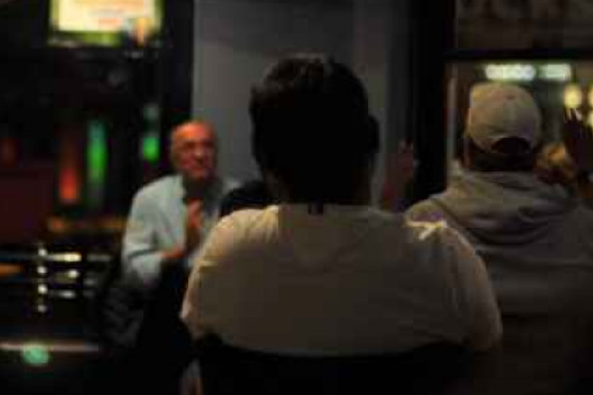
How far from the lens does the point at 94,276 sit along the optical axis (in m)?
7.66

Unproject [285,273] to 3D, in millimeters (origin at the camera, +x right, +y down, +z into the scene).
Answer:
(-14, 99, 2425)

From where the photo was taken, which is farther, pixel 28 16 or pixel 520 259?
pixel 28 16

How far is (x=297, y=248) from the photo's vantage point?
8.07 ft

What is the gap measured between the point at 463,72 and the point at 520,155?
146 inches

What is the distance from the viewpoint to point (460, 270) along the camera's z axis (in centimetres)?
246

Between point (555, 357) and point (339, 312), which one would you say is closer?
point (555, 357)

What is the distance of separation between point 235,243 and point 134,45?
5552 millimetres

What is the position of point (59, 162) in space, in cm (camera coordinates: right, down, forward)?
(-102, -15, 801)

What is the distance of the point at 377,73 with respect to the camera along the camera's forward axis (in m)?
7.75

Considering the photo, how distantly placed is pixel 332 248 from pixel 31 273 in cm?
541

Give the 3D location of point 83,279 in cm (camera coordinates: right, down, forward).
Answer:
(-86, 33, 752)

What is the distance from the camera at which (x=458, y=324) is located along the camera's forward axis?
2432mm

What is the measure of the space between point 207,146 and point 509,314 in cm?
338

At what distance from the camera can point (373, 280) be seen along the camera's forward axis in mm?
2411

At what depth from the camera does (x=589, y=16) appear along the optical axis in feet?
24.0

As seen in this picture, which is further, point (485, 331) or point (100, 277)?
point (100, 277)

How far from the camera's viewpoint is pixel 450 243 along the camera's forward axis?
249 centimetres

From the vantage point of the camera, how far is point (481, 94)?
4129 mm

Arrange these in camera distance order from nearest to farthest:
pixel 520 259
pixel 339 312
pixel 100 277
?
pixel 339 312 → pixel 520 259 → pixel 100 277

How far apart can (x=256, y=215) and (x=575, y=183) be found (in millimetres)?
2823

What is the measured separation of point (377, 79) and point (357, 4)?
0.34 m

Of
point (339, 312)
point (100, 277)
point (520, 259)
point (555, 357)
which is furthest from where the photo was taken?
point (100, 277)
